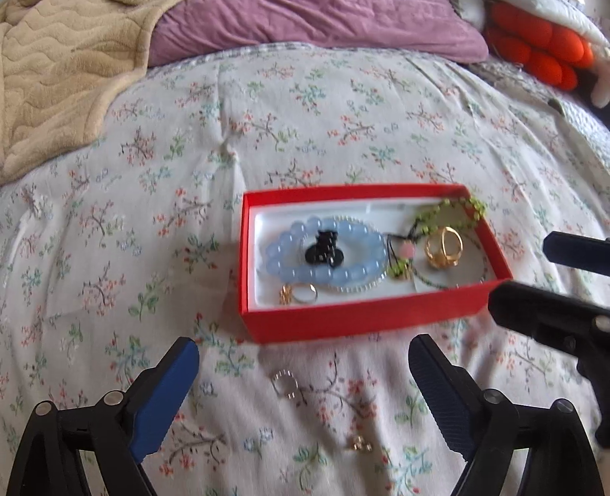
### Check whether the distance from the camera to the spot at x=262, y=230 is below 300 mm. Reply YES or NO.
YES

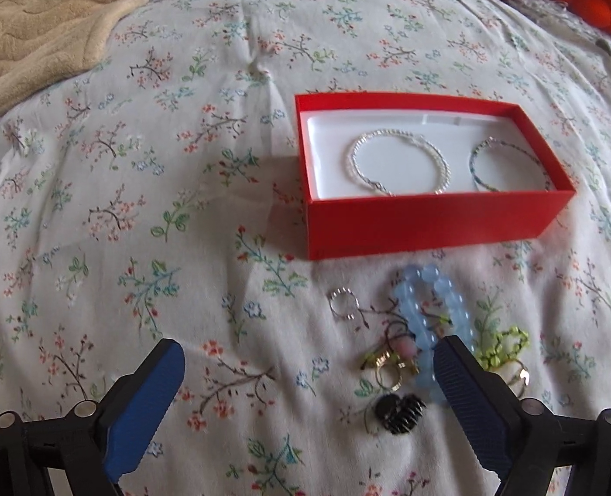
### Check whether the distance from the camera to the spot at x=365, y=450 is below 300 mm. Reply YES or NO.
YES

